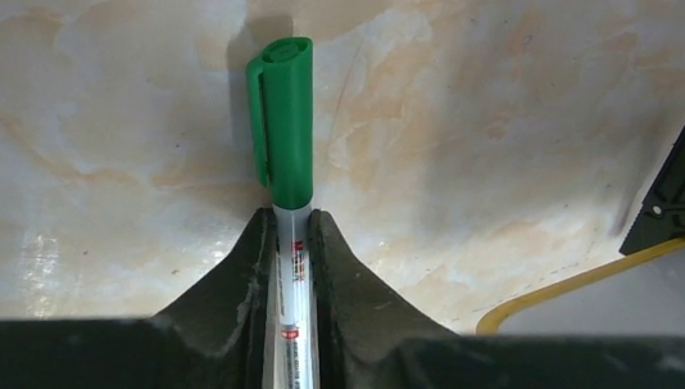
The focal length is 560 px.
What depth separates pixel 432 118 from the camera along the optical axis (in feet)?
0.511

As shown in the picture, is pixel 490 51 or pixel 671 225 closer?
pixel 490 51

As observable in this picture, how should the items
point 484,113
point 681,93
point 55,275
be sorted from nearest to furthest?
point 55,275
point 484,113
point 681,93

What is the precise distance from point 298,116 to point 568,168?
0.369ft

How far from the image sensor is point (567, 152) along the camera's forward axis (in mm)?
189

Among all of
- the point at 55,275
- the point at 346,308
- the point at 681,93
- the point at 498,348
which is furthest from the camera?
the point at 681,93

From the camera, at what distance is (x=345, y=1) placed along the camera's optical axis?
4.87 inches

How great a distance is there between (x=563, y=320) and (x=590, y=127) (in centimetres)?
6.3

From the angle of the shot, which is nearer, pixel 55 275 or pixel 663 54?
pixel 55 275

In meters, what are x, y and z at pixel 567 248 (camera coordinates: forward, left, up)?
(0.226, -0.087, -0.020)

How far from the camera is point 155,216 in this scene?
0.451ft

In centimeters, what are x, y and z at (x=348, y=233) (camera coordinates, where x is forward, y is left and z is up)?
(17.0, -0.1, -1.1)

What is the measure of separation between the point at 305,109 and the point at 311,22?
20mm

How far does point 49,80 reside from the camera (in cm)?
10.7

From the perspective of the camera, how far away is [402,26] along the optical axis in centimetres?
13.4

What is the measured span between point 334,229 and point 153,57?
0.190 ft

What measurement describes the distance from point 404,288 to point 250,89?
0.340 ft

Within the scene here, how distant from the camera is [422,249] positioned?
18.9 centimetres

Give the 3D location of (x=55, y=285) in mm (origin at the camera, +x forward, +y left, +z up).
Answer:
(137, 73, -23)

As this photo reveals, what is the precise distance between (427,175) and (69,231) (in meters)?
0.101

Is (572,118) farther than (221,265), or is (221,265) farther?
(572,118)

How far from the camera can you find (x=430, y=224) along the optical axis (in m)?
0.183

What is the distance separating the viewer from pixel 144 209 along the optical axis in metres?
0.135
